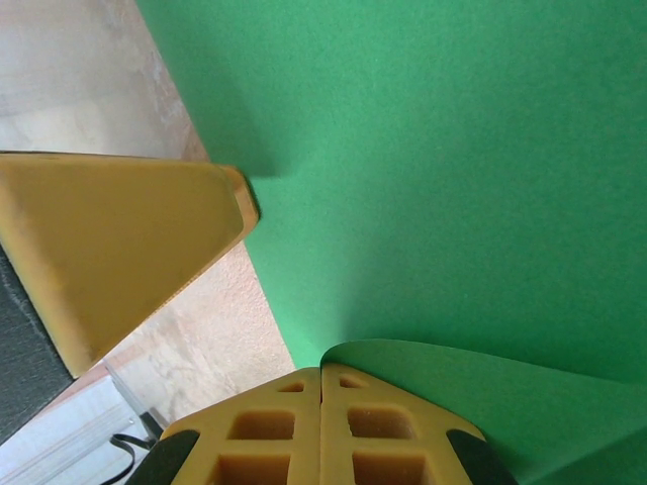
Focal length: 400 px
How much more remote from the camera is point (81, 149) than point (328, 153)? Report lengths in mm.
Something like 124 millimetres.
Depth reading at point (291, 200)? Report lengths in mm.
About 88 millimetres from the camera.
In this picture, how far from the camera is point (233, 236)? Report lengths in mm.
It's 79 millimetres away.
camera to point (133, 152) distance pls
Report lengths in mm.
146 millimetres or so.
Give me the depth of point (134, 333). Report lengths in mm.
The depth is 309 millimetres.
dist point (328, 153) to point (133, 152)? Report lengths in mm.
Roughly 102 millimetres in a straight line.
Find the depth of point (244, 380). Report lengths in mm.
Maybe 163 millimetres.
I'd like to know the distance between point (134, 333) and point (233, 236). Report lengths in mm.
That's roughly 272 millimetres.
